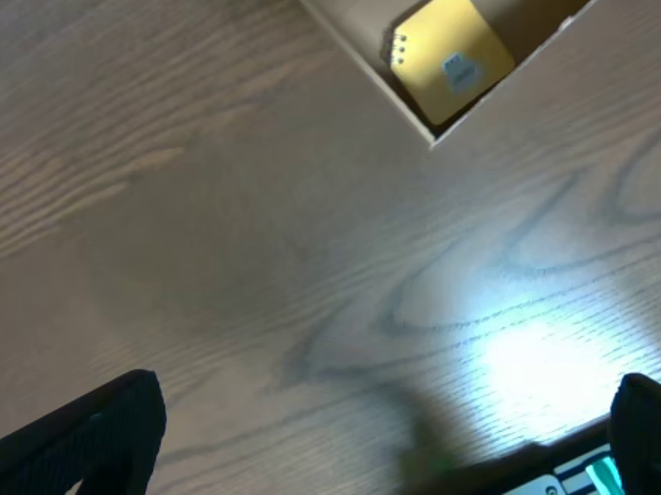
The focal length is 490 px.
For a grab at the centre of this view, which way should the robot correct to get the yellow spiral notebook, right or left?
right
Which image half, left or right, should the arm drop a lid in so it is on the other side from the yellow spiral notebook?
left
